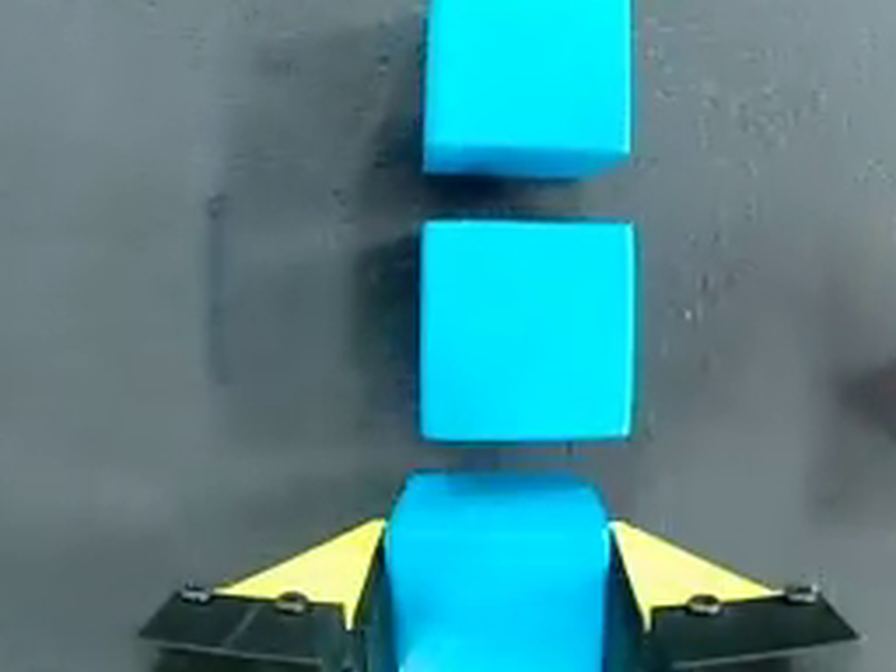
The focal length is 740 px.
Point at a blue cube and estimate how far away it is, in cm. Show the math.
Pixel: (526, 89)
Endpoints: (428, 63), (628, 63)
Span in the image = 628 - 428 = 200 px
Actual span ~ 2.9 cm
Distance from the camera = focal length * actual span / span in the image = 740 * 2.9 / 200 = 10.7 cm
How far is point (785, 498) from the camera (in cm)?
13.4
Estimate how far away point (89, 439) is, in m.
0.12
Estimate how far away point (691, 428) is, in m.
0.13
